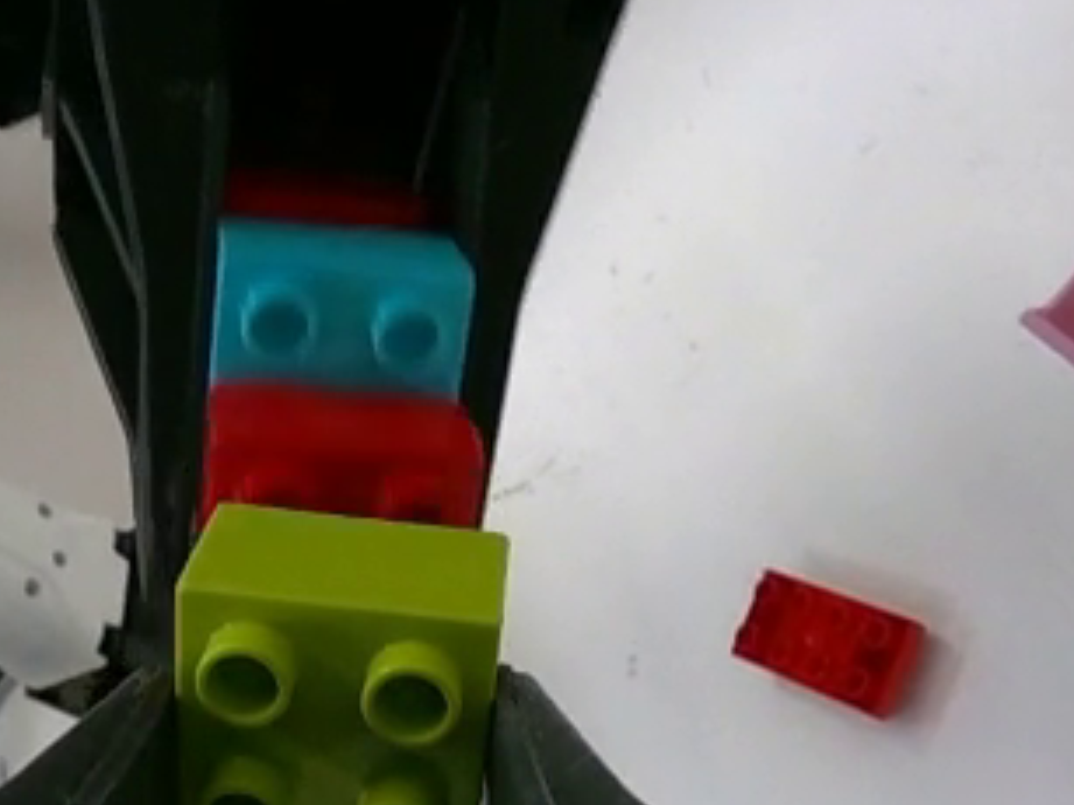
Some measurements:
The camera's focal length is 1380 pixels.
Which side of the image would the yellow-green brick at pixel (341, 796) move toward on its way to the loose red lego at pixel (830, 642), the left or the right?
right
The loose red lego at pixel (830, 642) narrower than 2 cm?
no
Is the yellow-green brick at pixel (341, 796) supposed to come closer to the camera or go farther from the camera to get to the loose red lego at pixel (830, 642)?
farther
